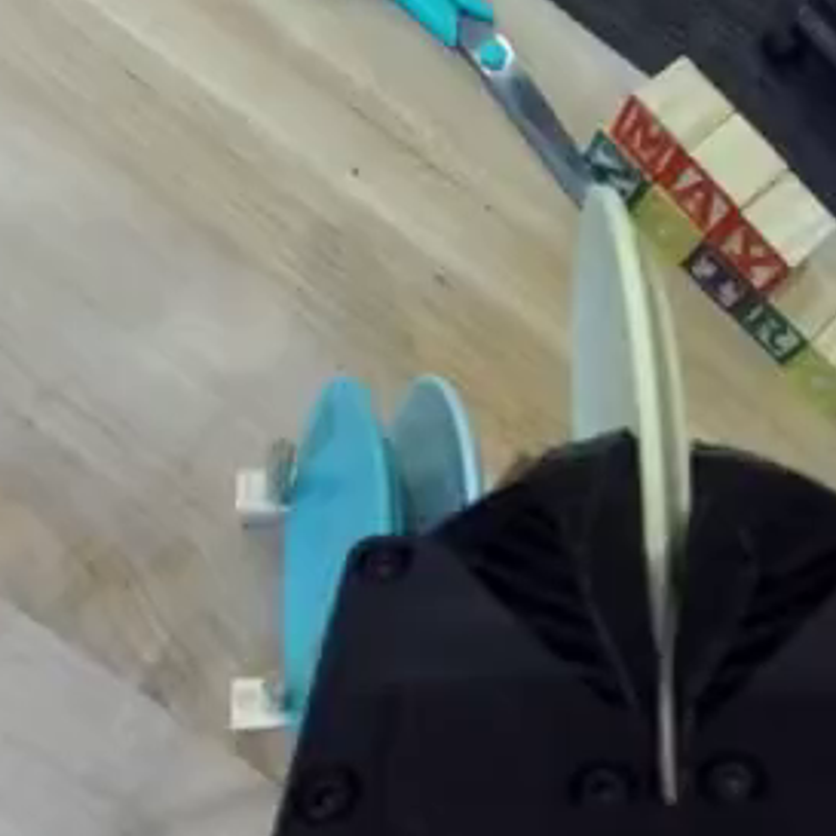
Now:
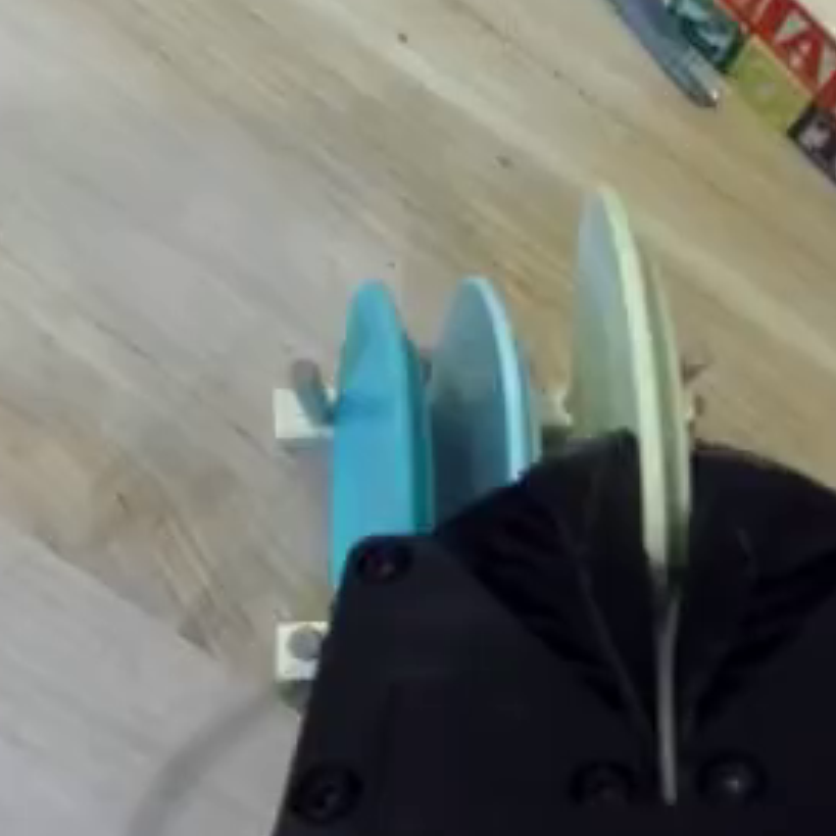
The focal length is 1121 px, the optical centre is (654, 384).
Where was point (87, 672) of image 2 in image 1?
[52, 724]
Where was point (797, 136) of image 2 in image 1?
[690, 267]
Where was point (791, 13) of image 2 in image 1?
[688, 168]
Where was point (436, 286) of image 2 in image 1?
[384, 386]
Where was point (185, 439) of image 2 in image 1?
[151, 514]
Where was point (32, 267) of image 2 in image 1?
[17, 359]
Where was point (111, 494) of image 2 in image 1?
[81, 562]
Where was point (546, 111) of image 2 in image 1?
[477, 239]
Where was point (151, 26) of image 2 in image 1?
[134, 153]
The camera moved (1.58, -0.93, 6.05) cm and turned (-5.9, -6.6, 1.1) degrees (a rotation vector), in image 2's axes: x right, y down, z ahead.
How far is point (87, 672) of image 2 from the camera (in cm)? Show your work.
In image 1: (52, 724)
Lens distortion: small
With the camera's turn undone = (52, 724) rotated by (5.9, 6.6, -1.1) degrees = (227, 597)
Parallax in x = 227 - 87 = 140 px
Pixels from centre = 227 - 654 = -427 px
Depth = (focal length * move right - pixels from centre * move ahead) / parallax = (1121 * 1.58 - (-427) * 6.05) / 140 = (1771.18 - (-2583.35)) / 140 = 4354.53 / 140 = 31.1 cm
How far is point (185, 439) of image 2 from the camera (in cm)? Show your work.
In image 1: (151, 514)
Lens distortion: small
With the camera's turn undone = (151, 514) rotated by (5.9, 6.6, -1.1) degrees = (303, 403)
Parallax in x = 303 - 185 = 118 px
Pixels from centre = 303 - 654 = -351 px
Depth = (focal length * move right - pixels from centre * move ahead) / parallax = (1121 * 1.58 - (-351) * 6.05) / 118 = (1771.18 - (-2123.55)) / 118 = 3894.73 / 118 = 33.0 cm
